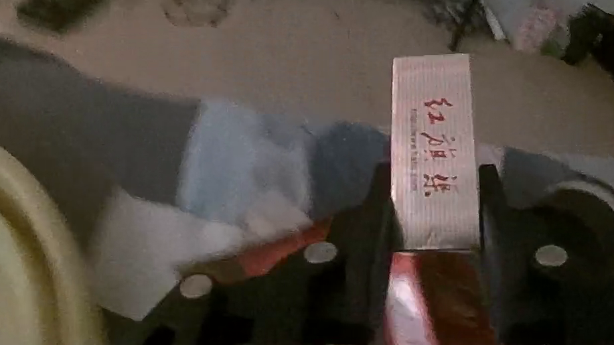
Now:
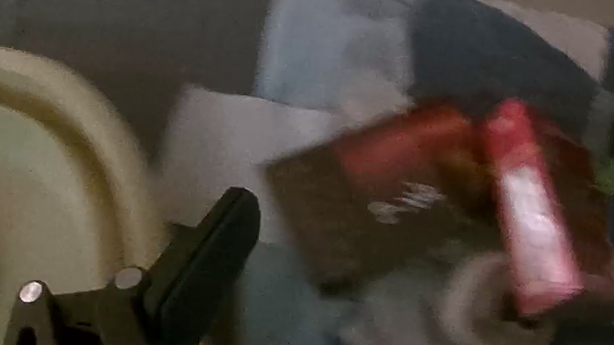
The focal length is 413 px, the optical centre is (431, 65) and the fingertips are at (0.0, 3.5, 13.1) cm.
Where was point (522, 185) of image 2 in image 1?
[401, 290]
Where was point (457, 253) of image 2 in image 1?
out of view
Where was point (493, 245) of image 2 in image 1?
[380, 344]
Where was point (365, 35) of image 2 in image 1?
[272, 159]
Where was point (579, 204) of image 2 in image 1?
[456, 308]
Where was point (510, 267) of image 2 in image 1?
out of view
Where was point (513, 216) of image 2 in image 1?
[394, 316]
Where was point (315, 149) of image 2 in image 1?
[223, 257]
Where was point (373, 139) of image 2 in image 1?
[273, 253]
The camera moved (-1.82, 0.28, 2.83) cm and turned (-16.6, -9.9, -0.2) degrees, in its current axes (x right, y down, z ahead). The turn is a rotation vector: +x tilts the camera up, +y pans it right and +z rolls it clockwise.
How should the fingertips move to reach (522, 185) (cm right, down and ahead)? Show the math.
Same point in image 1: (401, 290)
Lens distortion: too large to triangulate
Depth by eye ≈ 14.6 cm
Right of the camera ≈ 3.4 cm
Down from the camera ≈ 4.5 cm
From the fingertips = (right, down, depth) - fingertips = (3.4, 4.5, 14.6) - (0.0, 3.5, 13.1) = (3.4, 1.0, 1.5) cm
Would the fingertips close on that exact spot? maybe
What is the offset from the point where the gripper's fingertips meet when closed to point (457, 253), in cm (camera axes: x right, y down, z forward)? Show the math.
Same point in image 1: out of view, so can't triangulate
Depth by eye ≈ 15.7 cm
Right of the camera ≈ 1.1 cm
Down from the camera ≈ 7.7 cm
From the fingertips = (right, down, depth) - fingertips = (1.1, 7.7, 15.7) - (0.0, 3.5, 13.1) = (1.1, 4.2, 2.6) cm
Would the fingertips close on that exact spot? no
